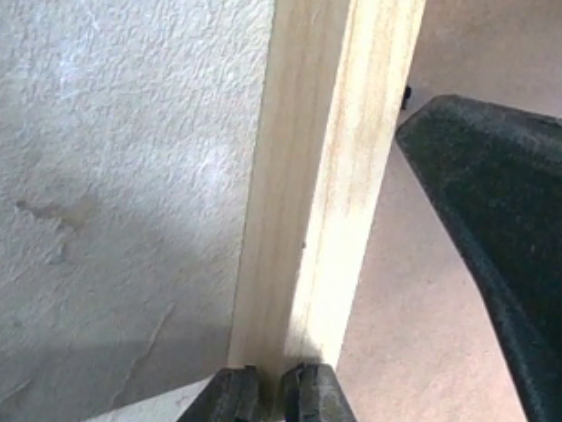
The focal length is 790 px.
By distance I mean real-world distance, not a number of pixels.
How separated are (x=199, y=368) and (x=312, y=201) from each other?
0.151ft

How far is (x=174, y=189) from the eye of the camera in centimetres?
12.0

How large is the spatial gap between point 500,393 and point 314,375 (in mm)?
122

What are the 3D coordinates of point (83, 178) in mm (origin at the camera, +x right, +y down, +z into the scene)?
(-27, -4, 109)

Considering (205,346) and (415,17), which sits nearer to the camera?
(415,17)

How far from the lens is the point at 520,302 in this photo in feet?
0.379

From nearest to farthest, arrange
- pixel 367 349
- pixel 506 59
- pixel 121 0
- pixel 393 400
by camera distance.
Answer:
pixel 121 0, pixel 506 59, pixel 367 349, pixel 393 400

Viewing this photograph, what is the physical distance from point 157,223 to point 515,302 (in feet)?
0.183

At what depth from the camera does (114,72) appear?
0.103 meters

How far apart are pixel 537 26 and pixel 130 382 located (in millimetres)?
102

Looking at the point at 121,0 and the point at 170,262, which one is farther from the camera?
the point at 170,262

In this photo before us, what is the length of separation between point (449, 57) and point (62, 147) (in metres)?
0.071

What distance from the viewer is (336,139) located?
0.380 ft

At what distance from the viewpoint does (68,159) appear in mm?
106

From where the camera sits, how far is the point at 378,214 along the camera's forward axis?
0.150m

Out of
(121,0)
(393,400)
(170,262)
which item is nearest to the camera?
(121,0)

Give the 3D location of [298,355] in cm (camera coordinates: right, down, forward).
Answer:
(0.3, 2.6, 13.9)

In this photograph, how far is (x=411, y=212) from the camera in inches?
6.17

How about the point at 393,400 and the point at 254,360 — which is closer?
the point at 254,360

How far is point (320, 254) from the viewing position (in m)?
0.127

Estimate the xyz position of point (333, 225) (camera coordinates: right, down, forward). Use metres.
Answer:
(0.008, 0.002, 0.125)

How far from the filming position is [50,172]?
0.105 meters

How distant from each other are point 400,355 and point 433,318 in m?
0.012
